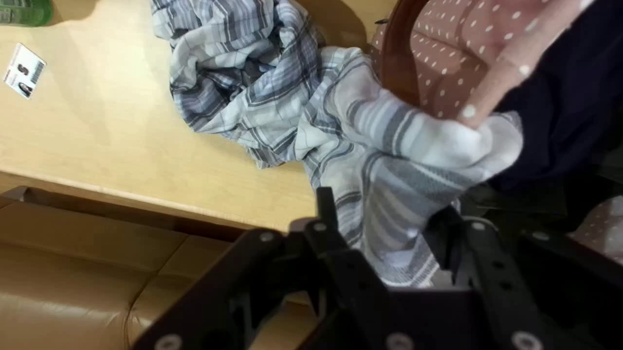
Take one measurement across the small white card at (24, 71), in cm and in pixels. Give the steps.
Real size ≈ 5.6 cm
Edge pixels: (9, 64), (39, 78)
Size in the image = √((39 - 9)² + (78 - 64)²) = 33 px
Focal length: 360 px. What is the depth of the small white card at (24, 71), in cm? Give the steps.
Distance = focal length · real size / size in the image = 360 · 5.6 / 33 = 61.1 cm
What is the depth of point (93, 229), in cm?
108.1
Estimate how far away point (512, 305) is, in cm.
7.9
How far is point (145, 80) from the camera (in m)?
0.613
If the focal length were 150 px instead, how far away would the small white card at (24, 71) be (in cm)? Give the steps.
Distance = focal length · real size / size in the image = 150 · 5.6 / 33 = 25.5 cm
